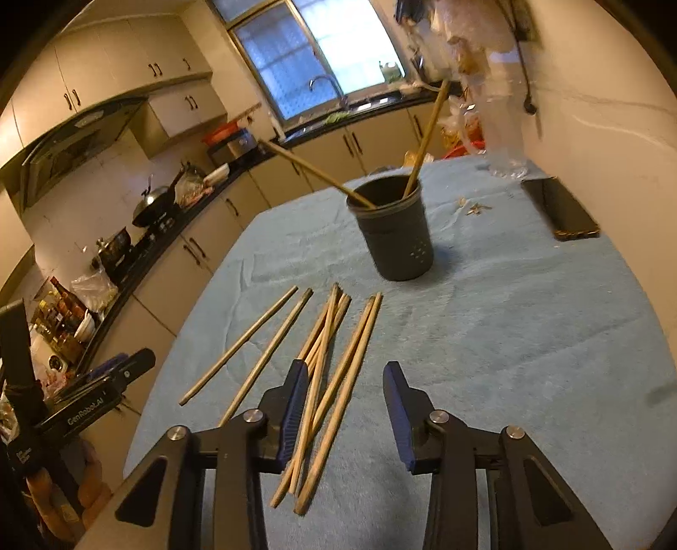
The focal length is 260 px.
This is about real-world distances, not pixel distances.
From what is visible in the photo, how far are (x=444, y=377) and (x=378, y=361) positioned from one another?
63mm

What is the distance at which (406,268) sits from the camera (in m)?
0.275

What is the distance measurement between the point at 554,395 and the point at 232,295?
452 mm

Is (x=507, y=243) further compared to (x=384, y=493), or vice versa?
(x=507, y=243)

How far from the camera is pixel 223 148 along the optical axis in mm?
1332

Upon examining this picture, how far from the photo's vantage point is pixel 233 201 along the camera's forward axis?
136.9 centimetres

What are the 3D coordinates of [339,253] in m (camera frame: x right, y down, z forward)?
(-0.004, -0.066, 0.375)

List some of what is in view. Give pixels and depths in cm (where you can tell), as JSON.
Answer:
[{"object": "black phone", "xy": [559, 209]}, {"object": "chopsticks", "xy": [337, 380], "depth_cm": 23.0}, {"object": "dark holder", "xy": [396, 228], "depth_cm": 24.1}, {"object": "blue cloth", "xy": [508, 339], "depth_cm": 19.2}]

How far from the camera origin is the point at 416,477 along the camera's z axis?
149mm

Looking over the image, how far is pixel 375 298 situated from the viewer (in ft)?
0.936

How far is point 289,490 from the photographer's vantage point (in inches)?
6.63

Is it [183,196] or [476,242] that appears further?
[183,196]

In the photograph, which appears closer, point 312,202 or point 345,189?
point 345,189

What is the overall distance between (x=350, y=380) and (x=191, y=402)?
0.222 meters

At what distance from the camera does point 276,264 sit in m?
0.425

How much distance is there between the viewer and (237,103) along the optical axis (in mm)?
1543

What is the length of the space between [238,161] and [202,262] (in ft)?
2.462

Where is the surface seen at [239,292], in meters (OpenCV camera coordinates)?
(-0.174, -0.011, 0.415)
